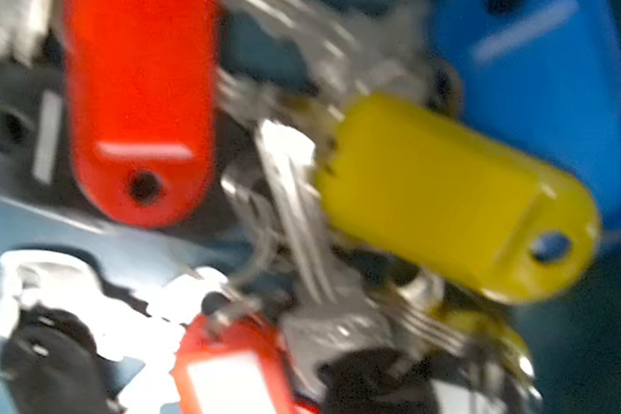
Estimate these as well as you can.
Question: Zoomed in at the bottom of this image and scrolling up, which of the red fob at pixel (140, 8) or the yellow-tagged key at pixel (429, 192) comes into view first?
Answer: the yellow-tagged key

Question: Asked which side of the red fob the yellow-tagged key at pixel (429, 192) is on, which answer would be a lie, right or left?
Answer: left

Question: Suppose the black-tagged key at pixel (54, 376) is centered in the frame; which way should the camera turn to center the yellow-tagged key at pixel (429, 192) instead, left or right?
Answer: right

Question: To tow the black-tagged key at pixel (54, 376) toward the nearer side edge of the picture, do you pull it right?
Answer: no

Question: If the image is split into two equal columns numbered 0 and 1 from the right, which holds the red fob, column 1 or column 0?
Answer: column 1

